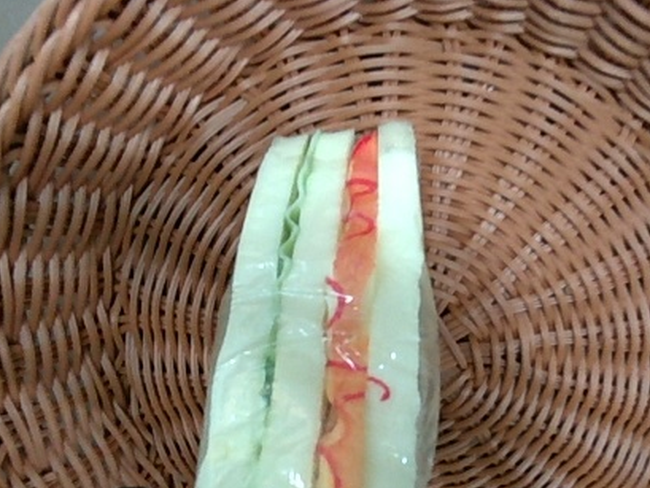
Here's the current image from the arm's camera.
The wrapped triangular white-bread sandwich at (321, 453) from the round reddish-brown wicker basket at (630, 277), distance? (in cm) Around 13.0 centimeters.
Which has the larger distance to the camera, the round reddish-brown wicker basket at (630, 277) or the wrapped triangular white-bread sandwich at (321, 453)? The round reddish-brown wicker basket.
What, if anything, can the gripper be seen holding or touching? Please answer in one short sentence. No gripper is visible in the photo, so it cannot be seen holding or touching anything.
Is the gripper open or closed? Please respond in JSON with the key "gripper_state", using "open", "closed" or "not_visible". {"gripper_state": "not_visible"}
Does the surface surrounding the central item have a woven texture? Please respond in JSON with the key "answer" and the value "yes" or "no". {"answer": "yes"}
